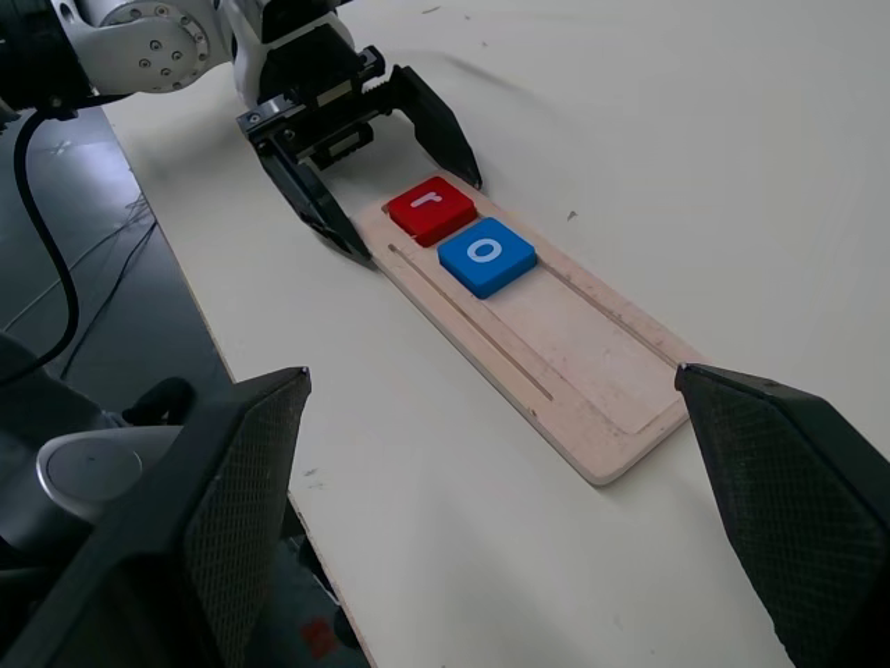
The distance from the camera to the red block near (x=434, y=209) comes out to 26.3 cm.
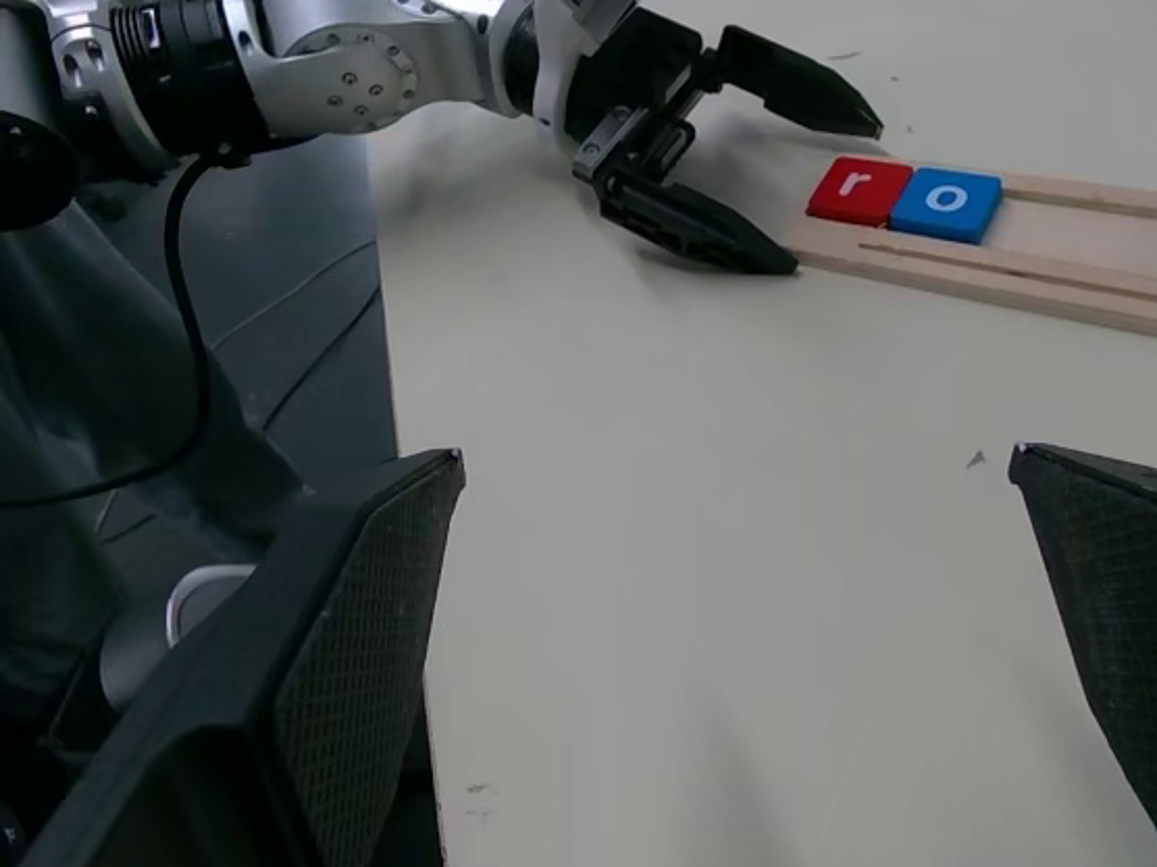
The distance from the camera to the red block near (x=858, y=192) comes out to 30.6 cm.
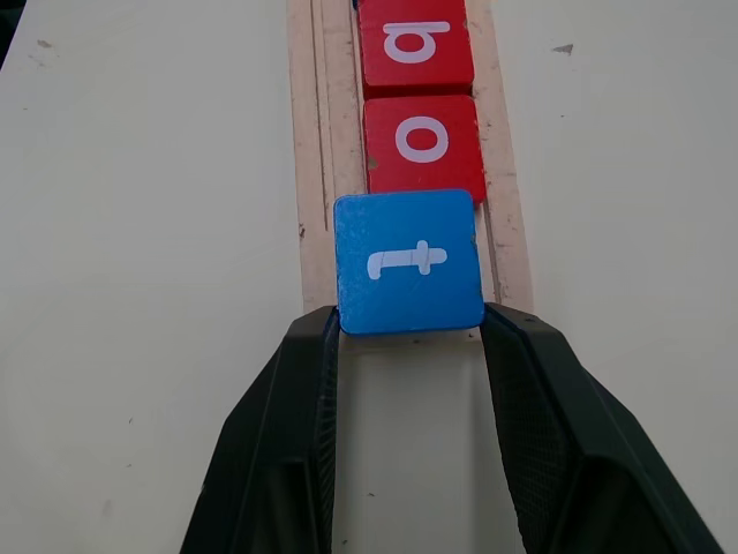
The distance from the camera to the blue block near (x=406, y=245) comes out to 9.6 cm.
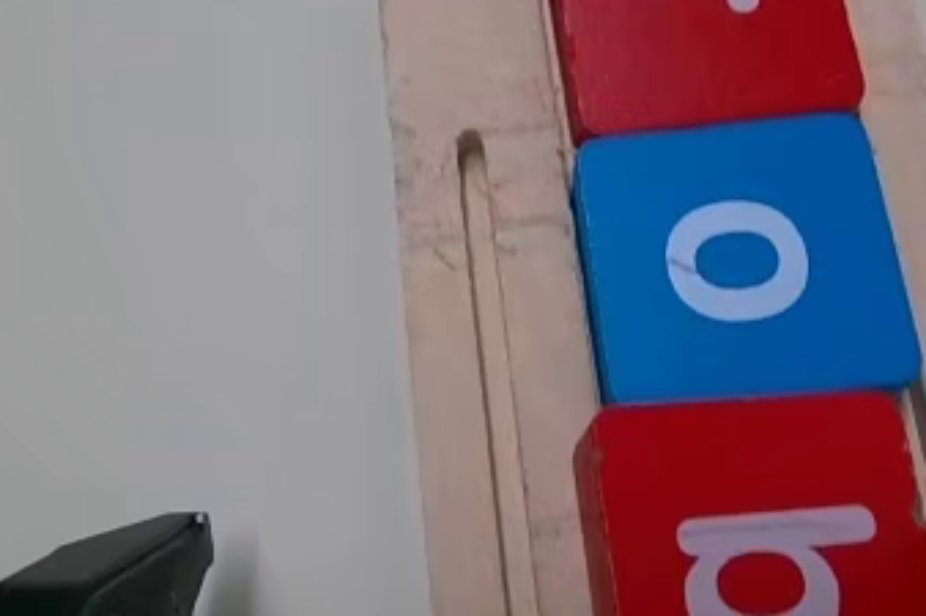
The distance from the camera to the red block near (x=760, y=554) comes out to 9.8 cm.
